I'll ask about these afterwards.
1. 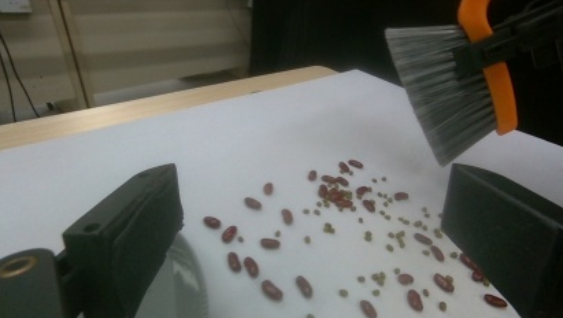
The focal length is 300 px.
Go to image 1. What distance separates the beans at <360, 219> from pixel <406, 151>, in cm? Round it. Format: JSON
{"result_cm": 16}
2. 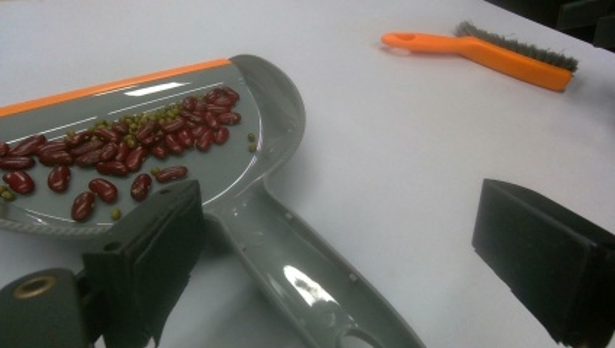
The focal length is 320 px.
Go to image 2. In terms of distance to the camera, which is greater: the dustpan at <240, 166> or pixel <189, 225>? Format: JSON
{"result": "dustpan at <240, 166>"}
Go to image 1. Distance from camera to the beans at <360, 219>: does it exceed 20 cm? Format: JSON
{"result": true}
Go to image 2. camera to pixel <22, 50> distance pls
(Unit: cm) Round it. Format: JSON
{"result_cm": 23}
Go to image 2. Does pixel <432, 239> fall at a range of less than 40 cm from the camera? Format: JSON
{"result": true}
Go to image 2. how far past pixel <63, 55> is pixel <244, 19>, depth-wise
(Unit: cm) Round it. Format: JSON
{"result_cm": 9}
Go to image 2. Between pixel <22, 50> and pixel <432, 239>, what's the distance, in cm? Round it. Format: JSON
{"result_cm": 31}
